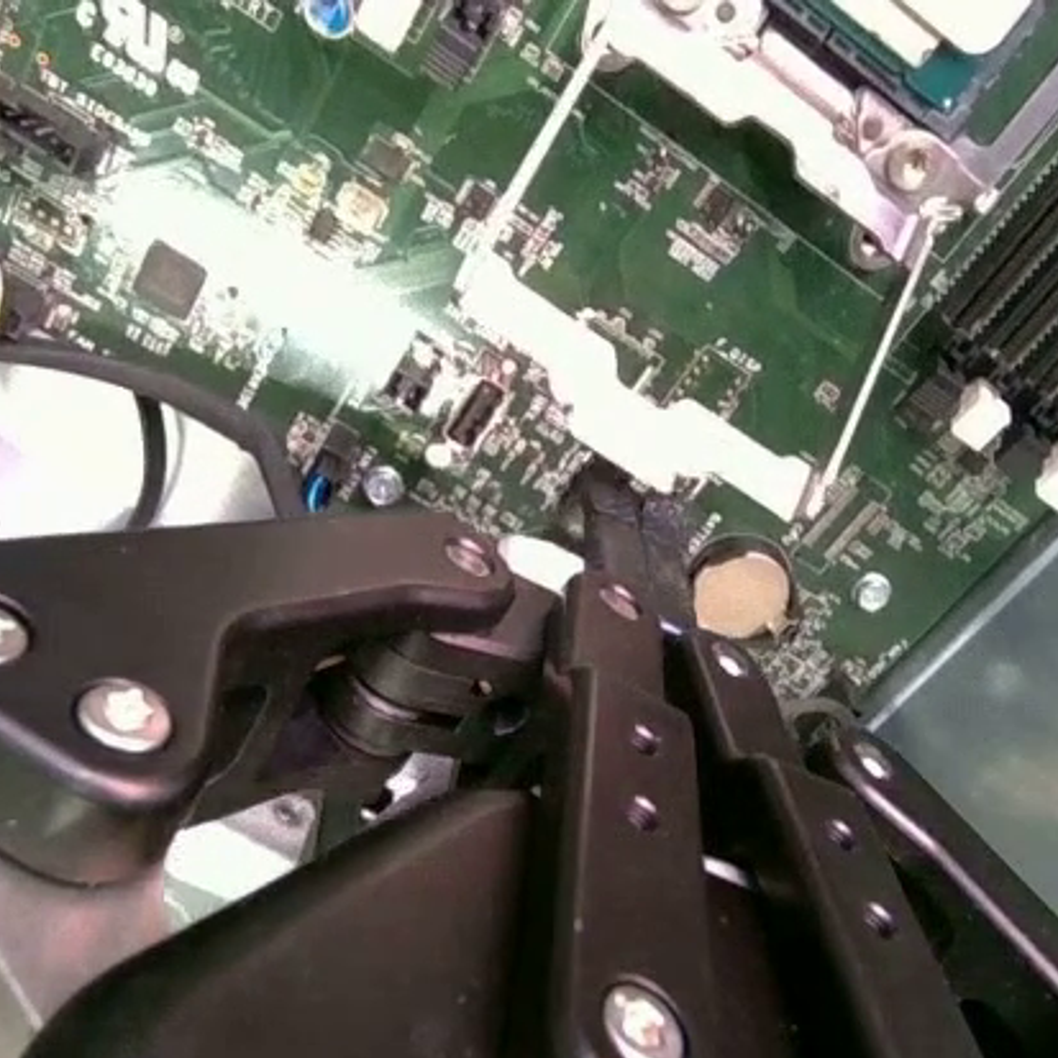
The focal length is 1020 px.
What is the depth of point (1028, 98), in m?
0.16
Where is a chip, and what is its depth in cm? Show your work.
Location: (170, 280)
Edges: (141, 264), (196, 297)
Span in the image = √((196 − 141)² + (297 − 264)²) = 64 px
Real span ≈ 1.1 cm
Distance from the camera = focal length × real span / span in the image = 1020 × 1.1 / 64 = 17.5 cm
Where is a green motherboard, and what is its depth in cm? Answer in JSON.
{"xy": [234, 193], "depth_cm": 17.4}
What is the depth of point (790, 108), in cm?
15.6
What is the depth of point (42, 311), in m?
0.18
